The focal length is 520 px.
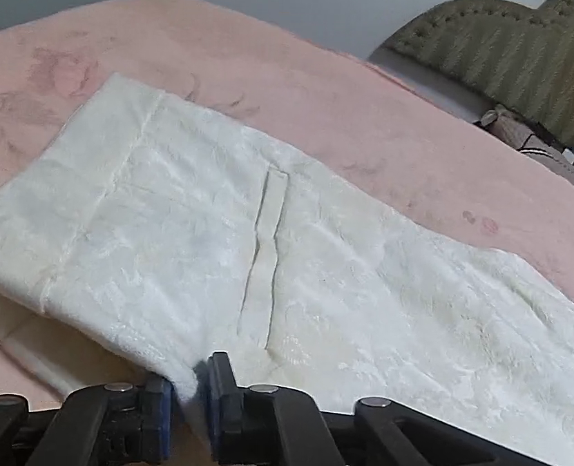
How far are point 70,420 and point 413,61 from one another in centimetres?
152.0

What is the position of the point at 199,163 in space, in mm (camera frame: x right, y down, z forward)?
(-40, -32, 235)

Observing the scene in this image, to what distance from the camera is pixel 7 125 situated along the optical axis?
232 millimetres

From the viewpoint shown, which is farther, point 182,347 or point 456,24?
point 456,24

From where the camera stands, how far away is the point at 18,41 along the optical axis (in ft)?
1.04

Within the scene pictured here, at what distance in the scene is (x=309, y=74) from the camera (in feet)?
1.92

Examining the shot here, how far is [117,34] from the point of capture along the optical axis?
1.366ft

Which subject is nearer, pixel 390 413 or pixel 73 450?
pixel 73 450

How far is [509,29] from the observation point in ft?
4.42

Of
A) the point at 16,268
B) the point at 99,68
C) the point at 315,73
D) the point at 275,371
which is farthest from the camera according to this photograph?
the point at 315,73

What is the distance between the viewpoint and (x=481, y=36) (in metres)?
1.37

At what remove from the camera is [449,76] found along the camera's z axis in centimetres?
144.4

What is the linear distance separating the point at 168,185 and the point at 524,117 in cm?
151.1

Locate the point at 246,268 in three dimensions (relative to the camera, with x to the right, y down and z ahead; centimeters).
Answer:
(-1.5, 1.3, 19.3)

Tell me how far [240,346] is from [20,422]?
0.288 feet

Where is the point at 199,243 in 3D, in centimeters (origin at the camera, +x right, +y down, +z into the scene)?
(-3.2, 0.4, 19.1)

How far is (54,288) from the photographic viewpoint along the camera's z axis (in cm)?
13.7

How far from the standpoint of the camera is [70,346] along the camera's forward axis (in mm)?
138

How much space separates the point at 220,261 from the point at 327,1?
4.465 ft

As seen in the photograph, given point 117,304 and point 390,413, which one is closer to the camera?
point 390,413

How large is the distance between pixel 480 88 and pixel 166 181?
145.1 centimetres

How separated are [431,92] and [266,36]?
0.95 metres

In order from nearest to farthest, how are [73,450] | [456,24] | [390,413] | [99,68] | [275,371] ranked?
[73,450], [390,413], [275,371], [99,68], [456,24]
